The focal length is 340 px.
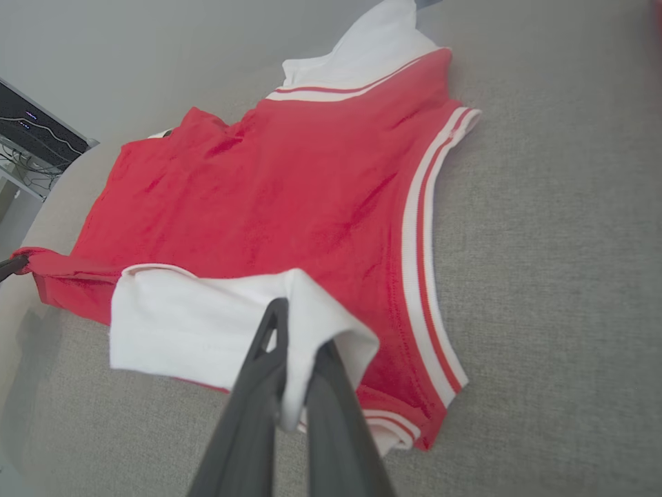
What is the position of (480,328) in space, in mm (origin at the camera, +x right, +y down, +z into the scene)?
(69, 37, 168)

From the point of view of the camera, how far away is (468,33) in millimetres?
277

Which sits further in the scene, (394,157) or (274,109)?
(274,109)

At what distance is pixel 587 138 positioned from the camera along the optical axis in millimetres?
190

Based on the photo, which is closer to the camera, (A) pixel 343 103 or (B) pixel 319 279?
(B) pixel 319 279

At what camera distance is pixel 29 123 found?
1.348 metres

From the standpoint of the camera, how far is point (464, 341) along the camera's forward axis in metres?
0.168

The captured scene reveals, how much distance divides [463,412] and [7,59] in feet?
3.765

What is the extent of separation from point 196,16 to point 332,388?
73.9 centimetres

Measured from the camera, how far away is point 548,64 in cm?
22.7

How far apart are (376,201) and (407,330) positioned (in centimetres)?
8.2

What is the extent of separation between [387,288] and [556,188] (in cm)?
9.7

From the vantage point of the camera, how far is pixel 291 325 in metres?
0.089

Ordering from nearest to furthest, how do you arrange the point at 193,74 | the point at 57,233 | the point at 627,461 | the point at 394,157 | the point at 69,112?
the point at 627,461 < the point at 394,157 < the point at 57,233 < the point at 193,74 < the point at 69,112

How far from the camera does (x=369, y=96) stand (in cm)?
25.2

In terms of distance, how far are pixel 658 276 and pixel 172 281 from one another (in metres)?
0.203

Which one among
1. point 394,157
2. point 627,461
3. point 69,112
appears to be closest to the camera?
point 627,461

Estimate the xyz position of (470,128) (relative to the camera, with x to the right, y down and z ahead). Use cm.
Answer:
(8.5, -7.4, 21.9)

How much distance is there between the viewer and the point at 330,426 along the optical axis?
0.064 metres

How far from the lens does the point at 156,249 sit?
29.7 cm

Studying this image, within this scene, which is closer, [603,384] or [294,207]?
[603,384]

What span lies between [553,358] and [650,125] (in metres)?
0.127

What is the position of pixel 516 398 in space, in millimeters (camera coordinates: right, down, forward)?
(77, 63, 152)
